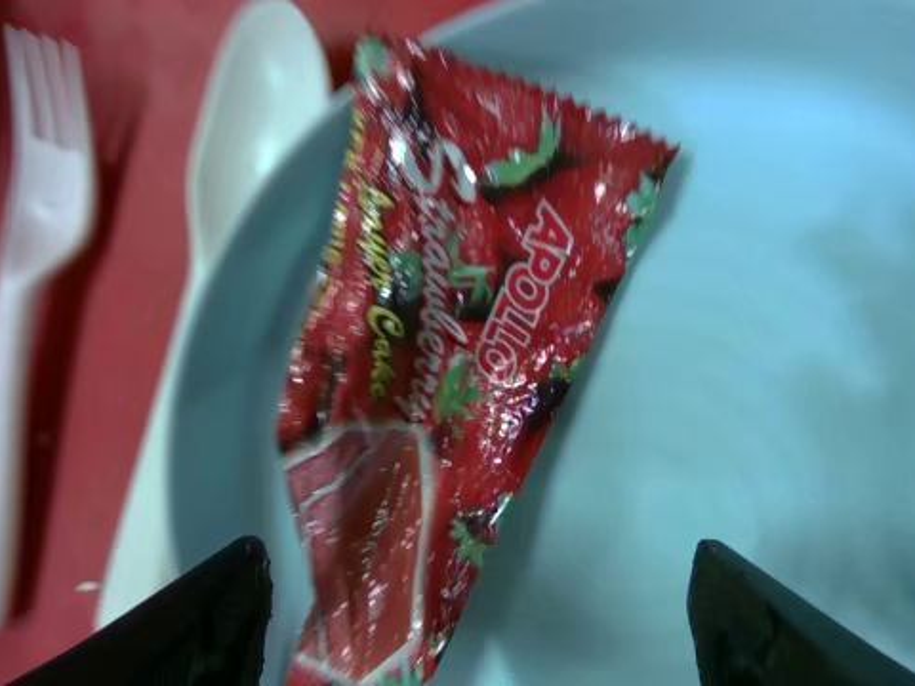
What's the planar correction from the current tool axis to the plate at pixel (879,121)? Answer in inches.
right by 2.5 in and up by 2.5 in
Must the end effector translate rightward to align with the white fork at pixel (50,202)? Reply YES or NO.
NO
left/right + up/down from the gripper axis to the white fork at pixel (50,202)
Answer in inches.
left by 4.1 in and up by 1.6 in
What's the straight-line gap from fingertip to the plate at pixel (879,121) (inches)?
3.7 in
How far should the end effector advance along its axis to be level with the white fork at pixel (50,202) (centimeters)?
7.8 cm
